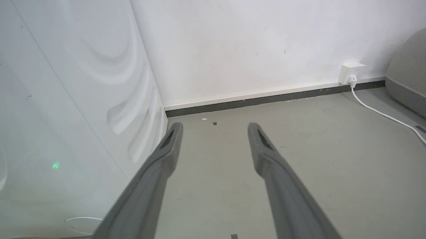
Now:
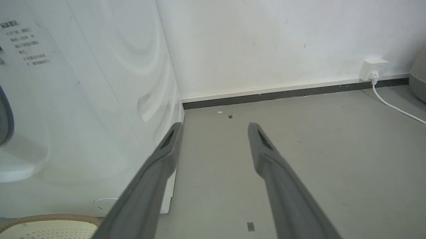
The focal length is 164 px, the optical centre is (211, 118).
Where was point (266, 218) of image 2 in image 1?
[250, 229]
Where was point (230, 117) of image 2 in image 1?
[214, 123]
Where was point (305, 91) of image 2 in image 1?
[288, 95]
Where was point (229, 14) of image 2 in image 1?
[208, 20]
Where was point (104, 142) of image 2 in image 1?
[65, 161]
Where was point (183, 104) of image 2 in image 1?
[166, 112]
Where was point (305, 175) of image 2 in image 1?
hidden
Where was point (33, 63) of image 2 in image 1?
out of view
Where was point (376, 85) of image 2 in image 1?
[354, 88]
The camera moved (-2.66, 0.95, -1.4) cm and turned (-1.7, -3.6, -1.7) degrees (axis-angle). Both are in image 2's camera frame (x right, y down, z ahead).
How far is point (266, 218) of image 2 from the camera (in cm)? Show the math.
Same point in image 1: (250, 229)
Lens distortion: small
Corrected for the turn = (250, 229) rotated by (1.7, 3.6, 1.7) degrees = (257, 225)
Shift in x = 257 - 266 = -9 px, too small to triangulate
Depth ≈ 42.9 cm
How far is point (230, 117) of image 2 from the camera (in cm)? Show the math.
Same point in image 1: (214, 123)
Lens distortion: small
Corrected for the turn = (214, 123) rotated by (1.7, 3.6, 1.7) degrees = (224, 118)
Shift in x = 224 - 230 = -6 px, too small to triangulate
Depth ≈ 76.3 cm
